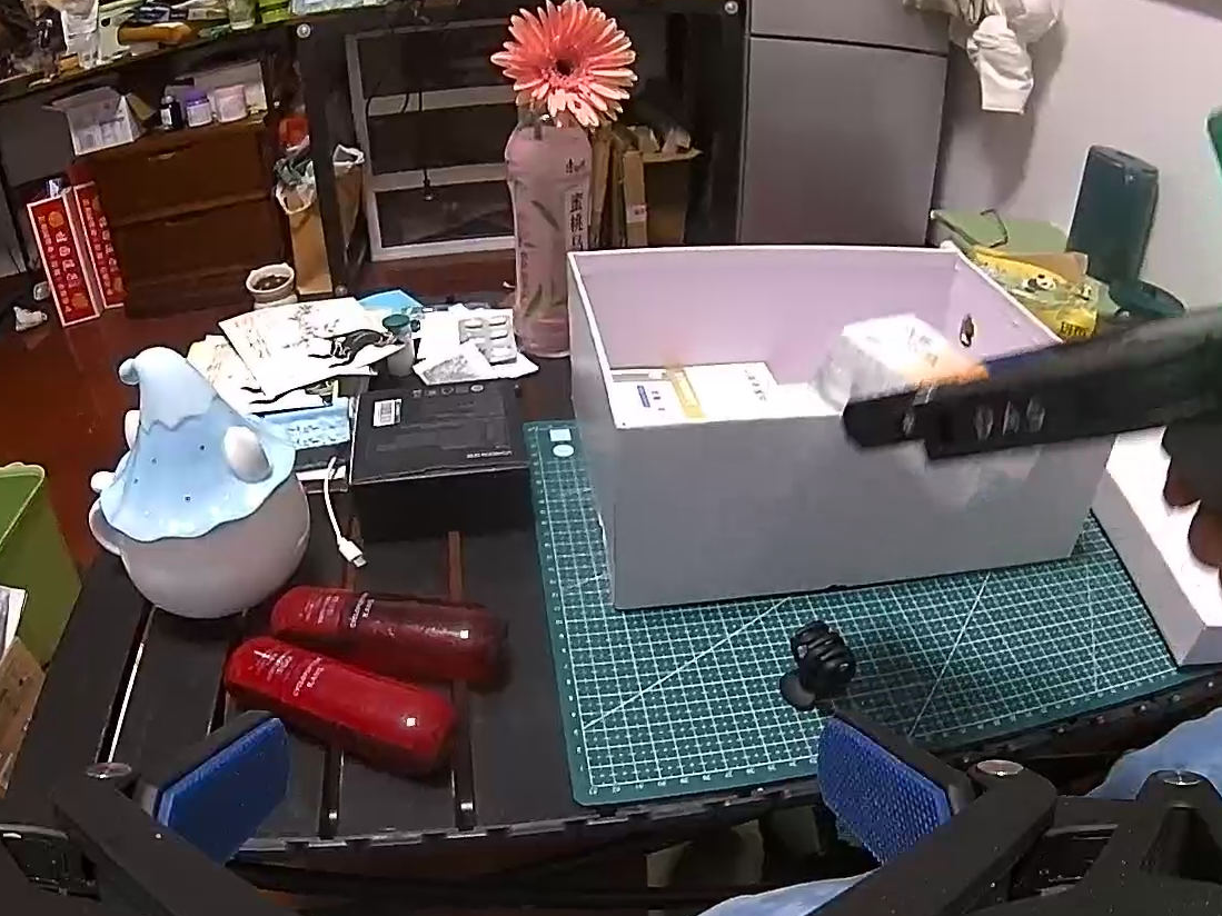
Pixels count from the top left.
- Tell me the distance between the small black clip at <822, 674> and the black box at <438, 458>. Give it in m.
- 0.240 meters
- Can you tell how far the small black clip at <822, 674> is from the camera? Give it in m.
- 0.361 meters
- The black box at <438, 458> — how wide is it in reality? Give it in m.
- 0.100 meters
